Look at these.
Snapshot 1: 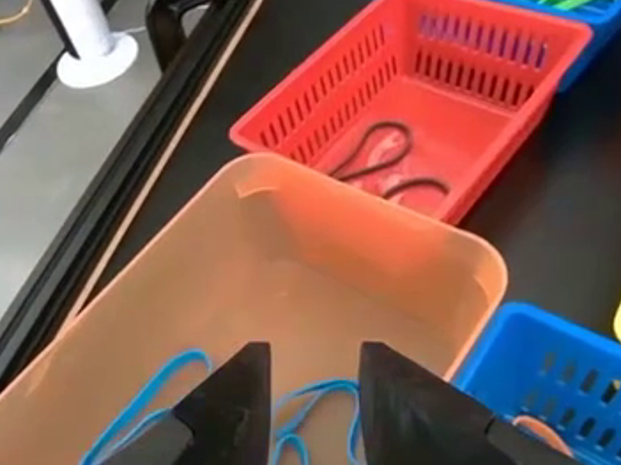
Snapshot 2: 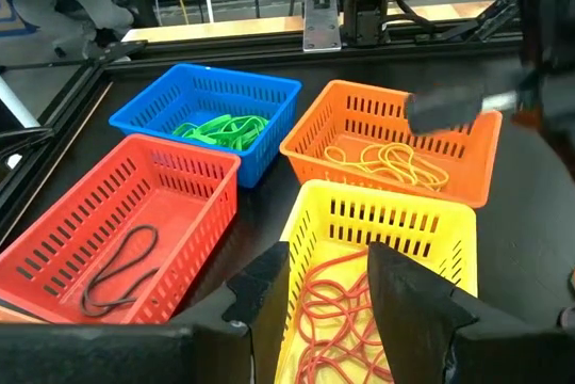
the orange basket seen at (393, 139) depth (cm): 34.1
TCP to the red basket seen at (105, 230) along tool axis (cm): 16.1
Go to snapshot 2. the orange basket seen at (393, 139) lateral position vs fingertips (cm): 8.1 right
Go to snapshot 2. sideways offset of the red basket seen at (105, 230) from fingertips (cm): 17.3 left
